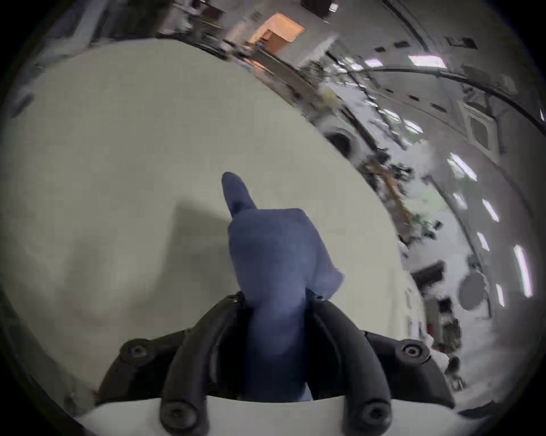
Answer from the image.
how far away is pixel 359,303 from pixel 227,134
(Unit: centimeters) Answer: 46.0 centimetres.
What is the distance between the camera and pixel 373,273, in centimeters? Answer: 42.8 centimetres.
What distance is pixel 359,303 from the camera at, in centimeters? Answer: 30.8 centimetres.
